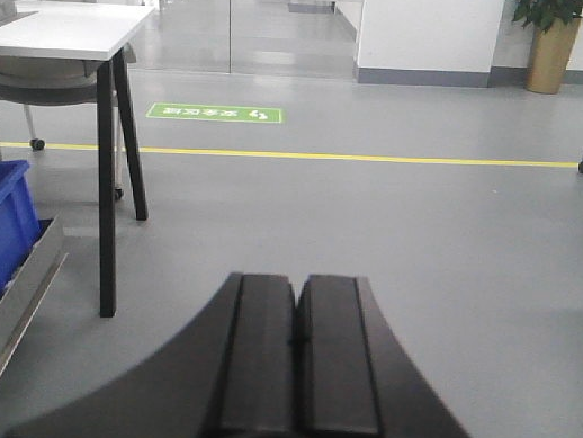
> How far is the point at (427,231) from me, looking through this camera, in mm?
Roughly 2078 mm.
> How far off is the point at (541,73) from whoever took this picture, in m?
Around 3.940 m.
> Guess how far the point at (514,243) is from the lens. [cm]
Depth: 203.3 cm.
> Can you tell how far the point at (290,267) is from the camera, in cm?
Looks like 181.6 cm.
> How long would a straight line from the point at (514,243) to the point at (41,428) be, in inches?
That's roughly 84.1 in.
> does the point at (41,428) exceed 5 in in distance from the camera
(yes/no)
No
